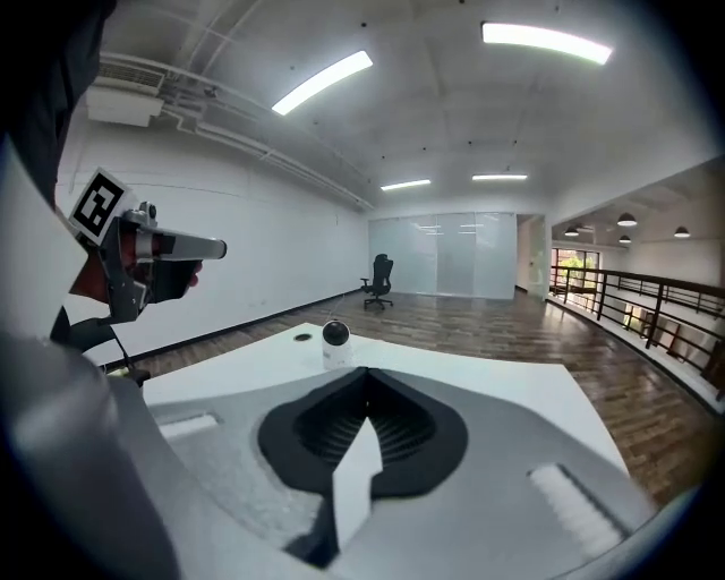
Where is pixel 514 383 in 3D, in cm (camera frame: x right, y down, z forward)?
(30.6, 20.1, 26.2)

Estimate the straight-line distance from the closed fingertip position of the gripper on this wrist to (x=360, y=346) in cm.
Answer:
39.7

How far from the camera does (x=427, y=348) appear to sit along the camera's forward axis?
5.891ft

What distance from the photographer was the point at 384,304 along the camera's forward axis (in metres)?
3.67

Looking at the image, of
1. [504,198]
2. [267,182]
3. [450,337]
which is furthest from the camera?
[504,198]

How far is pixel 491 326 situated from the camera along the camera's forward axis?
2145 mm

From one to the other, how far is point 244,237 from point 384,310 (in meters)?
2.69

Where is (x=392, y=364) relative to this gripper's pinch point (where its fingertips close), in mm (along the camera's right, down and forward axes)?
(66, 130, 278)

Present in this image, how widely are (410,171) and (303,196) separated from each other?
2.73 meters

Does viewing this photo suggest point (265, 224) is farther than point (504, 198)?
No

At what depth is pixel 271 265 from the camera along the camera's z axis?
270.2 centimetres

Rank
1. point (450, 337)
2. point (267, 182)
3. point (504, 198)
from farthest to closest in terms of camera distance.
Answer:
1. point (504, 198)
2. point (267, 182)
3. point (450, 337)

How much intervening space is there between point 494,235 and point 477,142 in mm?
2125

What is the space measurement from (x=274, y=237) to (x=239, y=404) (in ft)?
9.96

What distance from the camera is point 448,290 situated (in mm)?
4147

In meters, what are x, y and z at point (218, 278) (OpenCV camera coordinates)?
(-2.111, -0.126, 1.973)

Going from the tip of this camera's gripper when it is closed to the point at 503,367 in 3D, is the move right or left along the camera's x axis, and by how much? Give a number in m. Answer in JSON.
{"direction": "right", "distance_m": 0.327}

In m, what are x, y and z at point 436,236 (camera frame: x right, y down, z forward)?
(1.779, -1.309, 4.141)

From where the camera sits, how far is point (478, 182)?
3425 mm

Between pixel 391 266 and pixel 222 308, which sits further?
pixel 391 266

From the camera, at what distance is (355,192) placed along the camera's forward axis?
13.767ft

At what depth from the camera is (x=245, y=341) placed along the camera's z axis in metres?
1.90

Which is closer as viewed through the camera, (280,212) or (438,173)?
(280,212)

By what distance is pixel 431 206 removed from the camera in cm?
407.9

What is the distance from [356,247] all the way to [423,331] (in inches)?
127.51

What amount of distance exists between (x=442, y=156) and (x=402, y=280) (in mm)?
3237

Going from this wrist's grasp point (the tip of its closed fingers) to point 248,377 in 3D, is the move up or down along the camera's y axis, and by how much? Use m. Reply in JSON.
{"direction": "down", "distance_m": 0.151}
